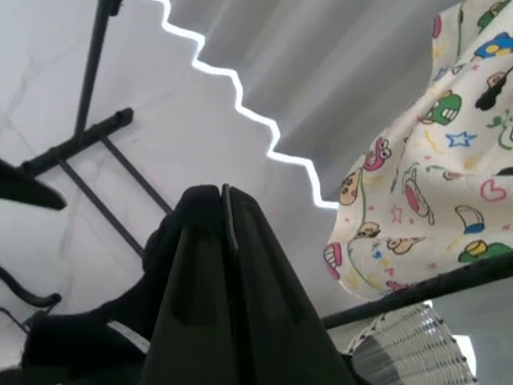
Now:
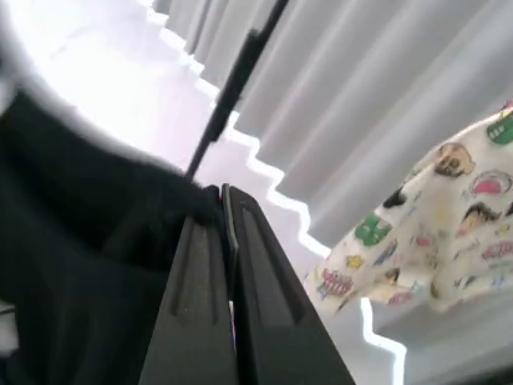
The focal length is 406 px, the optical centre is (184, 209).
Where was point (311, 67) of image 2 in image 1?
out of view
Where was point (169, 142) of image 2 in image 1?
[49, 9]
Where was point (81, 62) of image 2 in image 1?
out of view
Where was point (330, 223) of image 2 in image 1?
[260, 79]
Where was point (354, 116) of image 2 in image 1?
out of view
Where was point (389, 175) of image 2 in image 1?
[323, 9]
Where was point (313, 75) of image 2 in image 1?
out of view
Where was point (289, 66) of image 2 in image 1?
out of view
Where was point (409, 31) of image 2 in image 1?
out of view
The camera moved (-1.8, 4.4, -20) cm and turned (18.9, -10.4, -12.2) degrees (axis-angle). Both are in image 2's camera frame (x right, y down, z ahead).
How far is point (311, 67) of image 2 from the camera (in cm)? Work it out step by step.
In image 1: out of view, so can't triangulate
Depth by eye ~ 143.6 cm
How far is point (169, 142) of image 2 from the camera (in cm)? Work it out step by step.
In image 1: (49, 9)
Lens distortion: small
With the camera's turn undone = (49, 9) rotated by (-18.9, 10.4, 12.2) degrees = (162, 147)
Disparity in x = 162 - 169 = -7 px, too small to triangulate
Depth by eye ~ 164.6 cm
